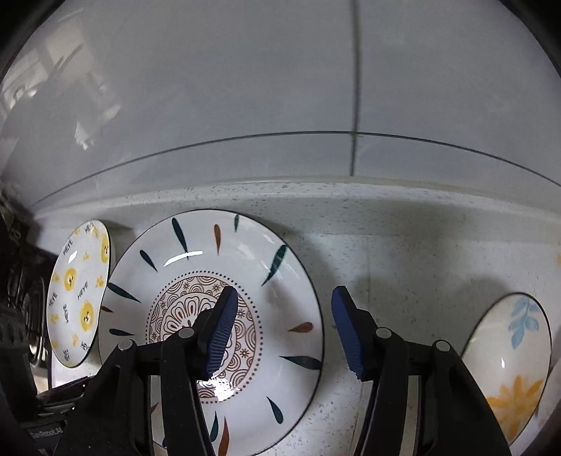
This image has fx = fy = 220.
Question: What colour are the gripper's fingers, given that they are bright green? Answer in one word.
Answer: Black

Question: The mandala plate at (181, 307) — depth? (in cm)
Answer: 17.0

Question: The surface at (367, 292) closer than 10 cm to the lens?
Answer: no

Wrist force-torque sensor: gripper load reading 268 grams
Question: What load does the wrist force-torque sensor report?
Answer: 268 grams

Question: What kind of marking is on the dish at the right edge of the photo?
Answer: It has blue and orange flower or leaf shapes on a white background.

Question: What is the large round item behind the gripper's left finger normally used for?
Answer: It is a plate, normally used for serving or eating food.

